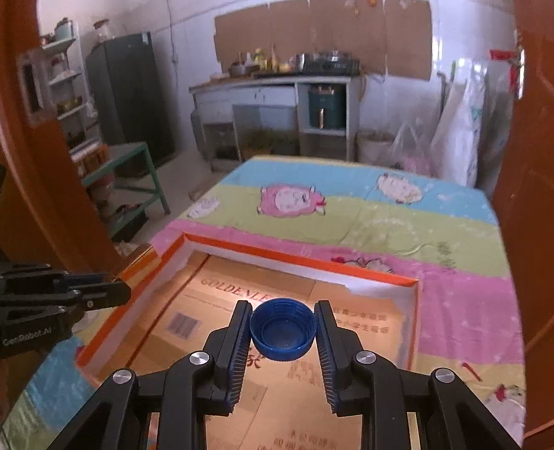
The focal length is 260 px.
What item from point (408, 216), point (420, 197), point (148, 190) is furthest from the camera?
point (148, 190)

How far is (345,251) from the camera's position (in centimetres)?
32.6

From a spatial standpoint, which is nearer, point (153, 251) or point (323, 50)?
point (153, 251)

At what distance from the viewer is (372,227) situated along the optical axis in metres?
0.359

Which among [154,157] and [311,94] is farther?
[154,157]

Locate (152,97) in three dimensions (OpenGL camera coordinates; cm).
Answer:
(-129.3, 134.5, -227.3)

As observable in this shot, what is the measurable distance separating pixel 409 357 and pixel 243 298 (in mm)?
184

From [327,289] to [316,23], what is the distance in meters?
2.076

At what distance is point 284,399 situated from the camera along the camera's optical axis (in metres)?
0.185

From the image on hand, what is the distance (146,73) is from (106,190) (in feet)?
4.254

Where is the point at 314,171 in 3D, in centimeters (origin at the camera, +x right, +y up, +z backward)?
(7.6, 10.9, -52.5)

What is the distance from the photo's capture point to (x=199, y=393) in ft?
0.197

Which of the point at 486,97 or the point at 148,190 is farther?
the point at 148,190

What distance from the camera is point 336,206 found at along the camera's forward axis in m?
0.414

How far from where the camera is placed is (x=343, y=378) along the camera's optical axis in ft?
0.214

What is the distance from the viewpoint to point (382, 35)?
4.620 feet

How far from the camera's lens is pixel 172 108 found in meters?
2.567

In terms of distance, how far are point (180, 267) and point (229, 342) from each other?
0.915 ft

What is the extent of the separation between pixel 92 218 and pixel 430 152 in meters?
1.486

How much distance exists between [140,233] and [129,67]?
1660 millimetres

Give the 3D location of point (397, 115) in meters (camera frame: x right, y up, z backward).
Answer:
(0.886, 0.831, -1.684)

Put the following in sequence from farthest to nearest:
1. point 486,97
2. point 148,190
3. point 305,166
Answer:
point 148,190 > point 486,97 > point 305,166

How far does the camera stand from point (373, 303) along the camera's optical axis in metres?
0.252
